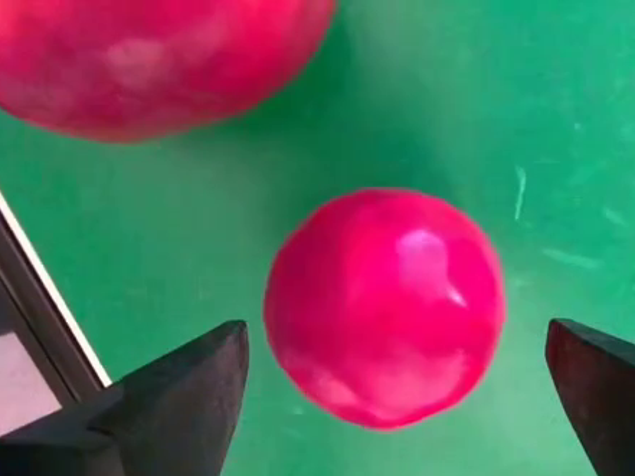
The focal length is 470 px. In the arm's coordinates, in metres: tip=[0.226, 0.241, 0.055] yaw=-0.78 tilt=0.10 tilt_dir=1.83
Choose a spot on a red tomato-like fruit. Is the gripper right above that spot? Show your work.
Red tomato-like fruit: at (386, 302)
Where the gripper would land: (408, 320)
Offset right in the picture: about -0.006 m
Offset up in the picture: about 0.004 m
Picture right, in the arm's axes = (cos(yaw), sin(yaw)) = (cos(-0.78), sin(-0.78)) = (0.711, -0.703)
Picture up, in the arm's axes = (-sin(yaw), cos(yaw)) = (0.703, 0.711)
Move = offset right * picture right + offset up * picture up = -0.006 * (0.711, -0.703) + 0.004 * (0.703, 0.711) = (-0.001, 0.007) m
New position = tip + move = (0.226, 0.241) + (-0.001, 0.007) = (0.225, 0.248) m
Length of the move = sqrt((-0.001)^2 + 0.007^2) = 0.007 m
Lined up (within 0.02 m)? 0.007 < 0.02, so yes
